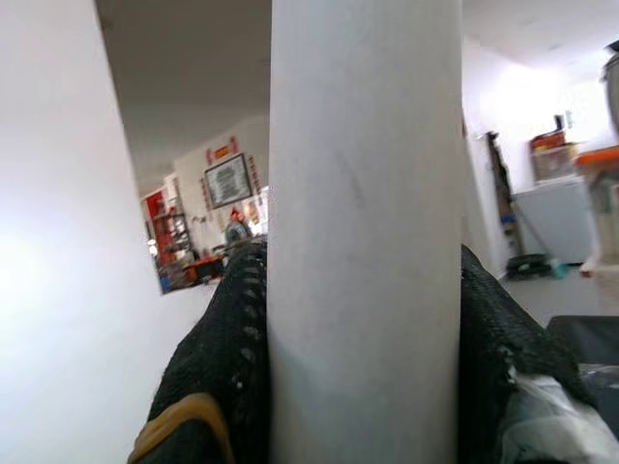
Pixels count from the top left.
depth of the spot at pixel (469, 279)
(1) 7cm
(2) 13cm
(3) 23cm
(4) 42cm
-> (1) 7cm
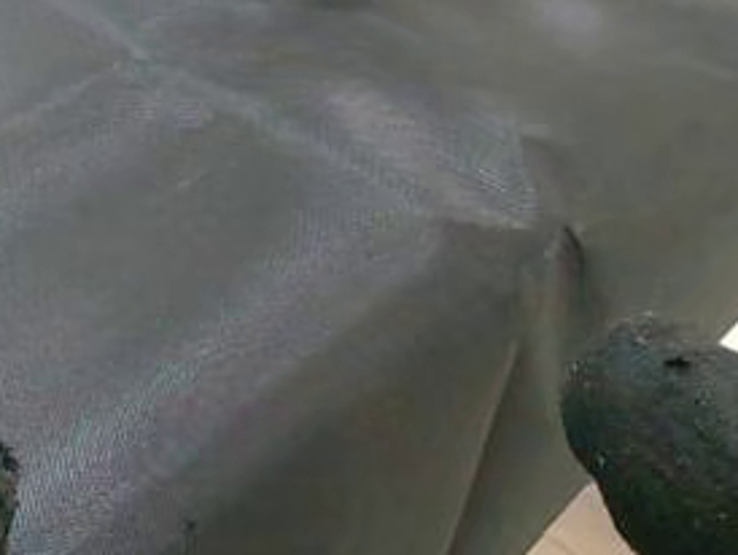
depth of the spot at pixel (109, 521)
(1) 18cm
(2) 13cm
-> (2) 13cm
